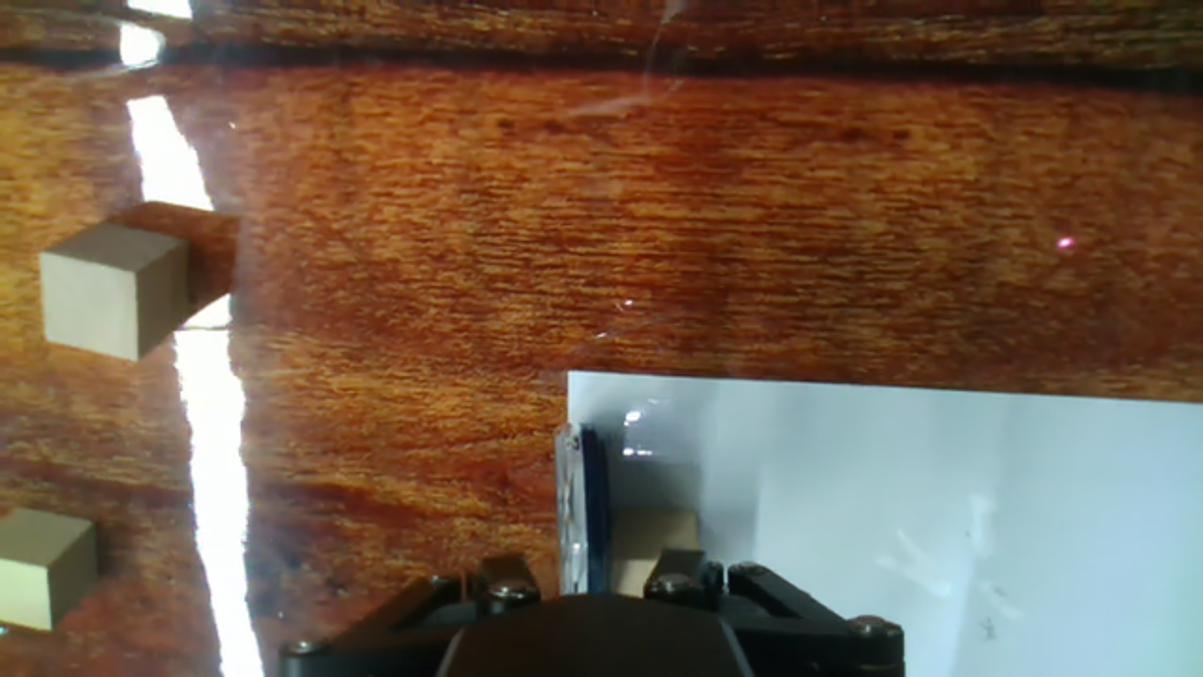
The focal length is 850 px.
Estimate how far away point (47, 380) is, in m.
0.31
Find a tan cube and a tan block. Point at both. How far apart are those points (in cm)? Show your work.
Tan cube: at (47, 542), depth ~ 31.5 cm
Tan block: at (645, 529), depth ~ 30.0 cm
Difference in the image plane ~ 22.1 cm
Depth difference = 31.5 - 30.0 = 1.5 cm
Distance = sqrt(difference in the image plane**2 + depth difference**2) = sqrt(22.1**2 + 1.5**2) = 22.2 cm
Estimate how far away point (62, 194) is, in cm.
28.0
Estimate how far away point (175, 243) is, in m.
0.28
